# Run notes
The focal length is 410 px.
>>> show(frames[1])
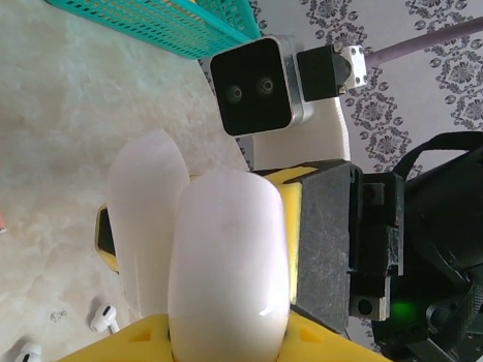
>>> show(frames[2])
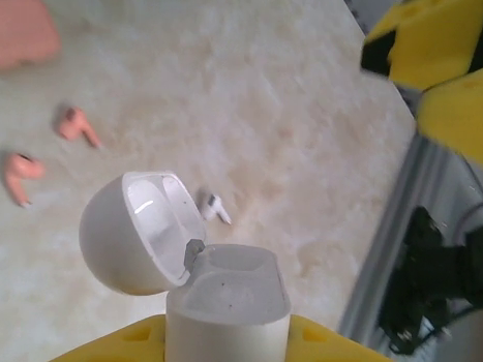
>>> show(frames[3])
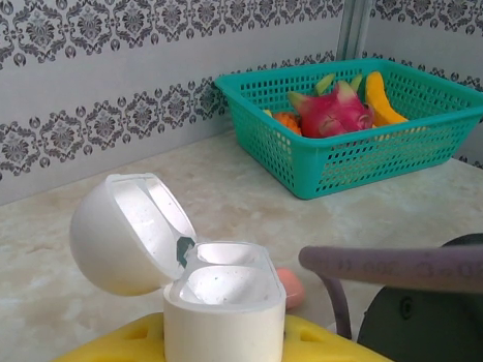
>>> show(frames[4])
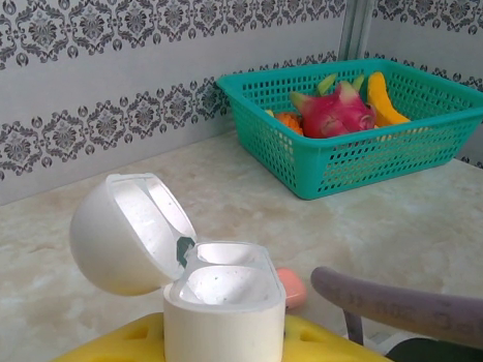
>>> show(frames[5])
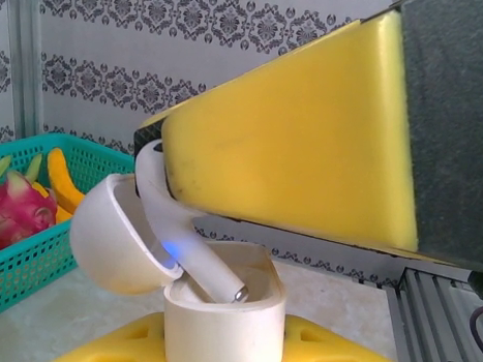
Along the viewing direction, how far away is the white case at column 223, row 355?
Around 2.4 inches

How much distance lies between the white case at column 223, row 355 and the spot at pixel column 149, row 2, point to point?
Around 26.4 inches

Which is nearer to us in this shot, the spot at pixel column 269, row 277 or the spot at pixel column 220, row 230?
The spot at pixel column 269, row 277

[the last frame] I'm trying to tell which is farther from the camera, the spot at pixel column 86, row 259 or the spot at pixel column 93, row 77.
The spot at pixel column 93, row 77

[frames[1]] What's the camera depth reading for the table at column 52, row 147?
Around 13.1 inches

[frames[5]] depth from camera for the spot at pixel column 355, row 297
Around 23.9 inches

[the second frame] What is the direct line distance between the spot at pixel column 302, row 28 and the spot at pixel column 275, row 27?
Around 2.0 inches

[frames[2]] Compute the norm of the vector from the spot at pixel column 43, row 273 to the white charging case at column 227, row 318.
Around 8.7 inches

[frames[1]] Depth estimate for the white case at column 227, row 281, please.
Around 2.6 inches

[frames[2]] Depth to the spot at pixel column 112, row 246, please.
Around 2.4 inches

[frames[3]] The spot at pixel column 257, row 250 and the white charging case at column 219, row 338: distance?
Around 1.3 inches

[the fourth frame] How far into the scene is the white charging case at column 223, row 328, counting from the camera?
Around 2.4 inches

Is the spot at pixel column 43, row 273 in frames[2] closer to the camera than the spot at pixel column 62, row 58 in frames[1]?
Yes

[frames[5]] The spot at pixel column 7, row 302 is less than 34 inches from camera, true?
Yes

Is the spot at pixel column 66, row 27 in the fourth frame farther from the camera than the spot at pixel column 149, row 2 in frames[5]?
No

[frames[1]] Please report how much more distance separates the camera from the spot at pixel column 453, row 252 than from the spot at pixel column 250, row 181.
Around 5.4 inches

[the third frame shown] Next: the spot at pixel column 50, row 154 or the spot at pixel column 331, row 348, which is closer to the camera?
The spot at pixel column 331, row 348

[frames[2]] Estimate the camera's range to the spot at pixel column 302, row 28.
Around 19.5 inches

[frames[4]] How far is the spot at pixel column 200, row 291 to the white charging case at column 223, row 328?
Around 0.5 inches

